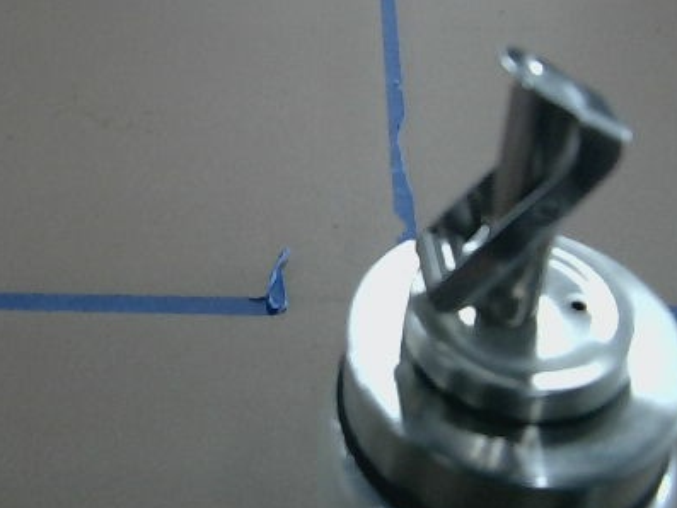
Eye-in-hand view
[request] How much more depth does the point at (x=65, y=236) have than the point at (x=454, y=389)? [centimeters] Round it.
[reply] 26
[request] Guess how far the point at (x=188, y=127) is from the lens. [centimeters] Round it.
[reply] 44
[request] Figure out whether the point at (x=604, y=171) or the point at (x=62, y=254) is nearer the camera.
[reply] point at (x=604, y=171)
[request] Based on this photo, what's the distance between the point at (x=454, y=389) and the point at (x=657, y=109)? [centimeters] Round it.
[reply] 40
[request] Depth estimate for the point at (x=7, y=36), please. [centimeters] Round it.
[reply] 50
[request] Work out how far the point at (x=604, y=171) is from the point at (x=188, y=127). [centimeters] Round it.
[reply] 37
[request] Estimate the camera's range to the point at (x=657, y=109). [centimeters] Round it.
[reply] 46
